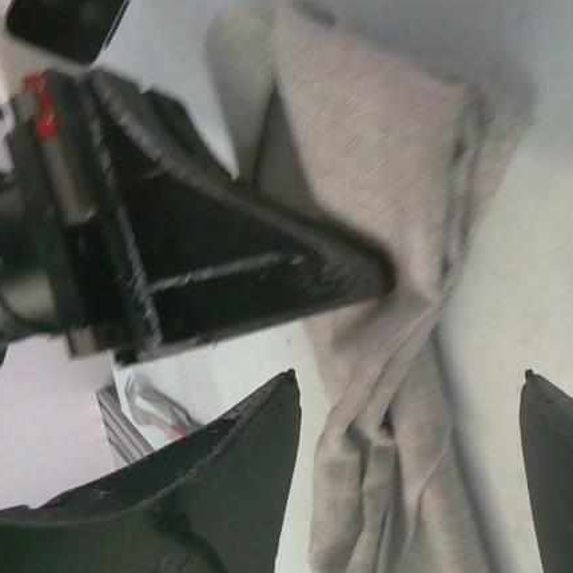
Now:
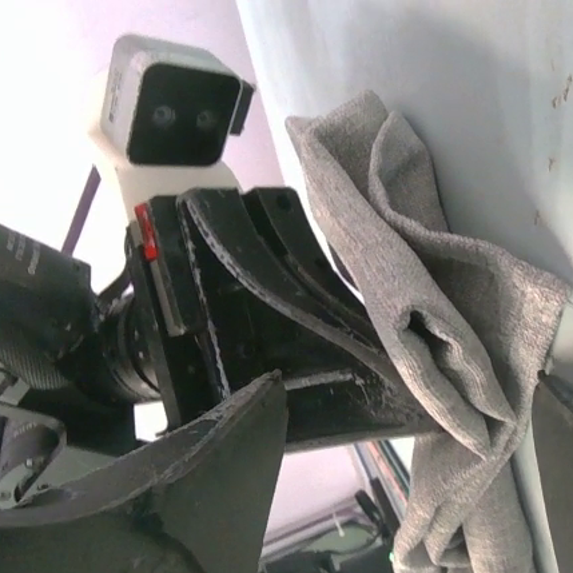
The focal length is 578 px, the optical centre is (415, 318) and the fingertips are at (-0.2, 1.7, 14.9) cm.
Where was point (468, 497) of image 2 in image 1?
[403, 363]
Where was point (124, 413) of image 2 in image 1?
out of view
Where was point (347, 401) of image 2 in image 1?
[281, 283]
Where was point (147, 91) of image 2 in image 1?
out of view
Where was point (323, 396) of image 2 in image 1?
[253, 283]
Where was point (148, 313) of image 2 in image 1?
[39, 198]
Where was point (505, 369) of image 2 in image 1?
[459, 213]
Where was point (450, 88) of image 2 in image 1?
out of view
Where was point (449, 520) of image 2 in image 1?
[386, 391]
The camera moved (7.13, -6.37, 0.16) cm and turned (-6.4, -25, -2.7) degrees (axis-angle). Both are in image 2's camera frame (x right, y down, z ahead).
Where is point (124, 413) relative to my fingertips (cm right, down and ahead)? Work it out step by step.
Match in image 1: out of view, so can't triangulate
Depth: about 29.8 cm
Right of the camera = (x - centre x) * depth / focal length = (124 - 415) * 29.8 / 578 = -15.0 cm
Down from the camera = (y - centre y) * depth / focal length = (413 - 318) * 29.8 / 578 = 4.9 cm
Offset = (right, down, depth) - fingertips = (-15.0, 4.9, 29.8) - (-0.2, 1.7, 14.9) = (-14.8, 3.2, 14.9) cm
Between the fingers? no
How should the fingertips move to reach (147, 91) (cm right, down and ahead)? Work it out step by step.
Match in image 1: out of view, so can't triangulate
Depth: about 20.6 cm
Right of the camera = (x - centre x) * depth / focal length = (147 - 415) * 20.6 / 578 = -9.6 cm
Down from the camera = (y - centre y) * depth / focal length = (91 - 318) * 20.6 / 578 = -8.1 cm
Offset = (right, down, depth) - fingertips = (-9.6, -8.1, 20.6) - (-0.2, 1.7, 14.9) = (-9.4, -9.8, 5.7) cm
Between the fingers? no
